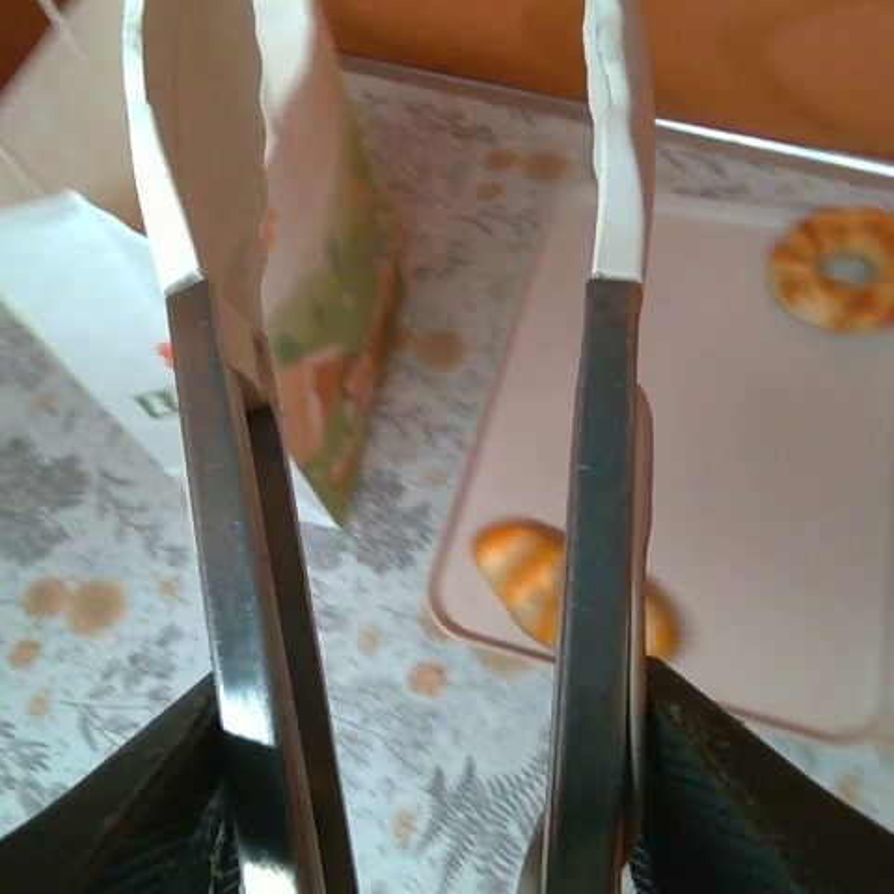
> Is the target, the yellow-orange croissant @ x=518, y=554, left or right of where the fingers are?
right
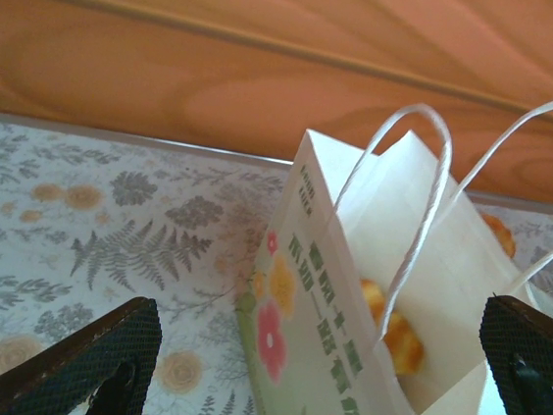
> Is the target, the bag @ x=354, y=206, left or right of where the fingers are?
right
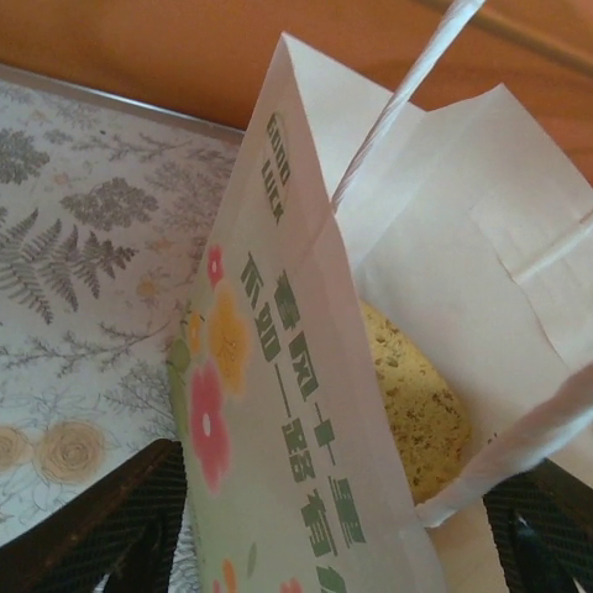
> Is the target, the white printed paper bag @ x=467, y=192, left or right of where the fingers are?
right
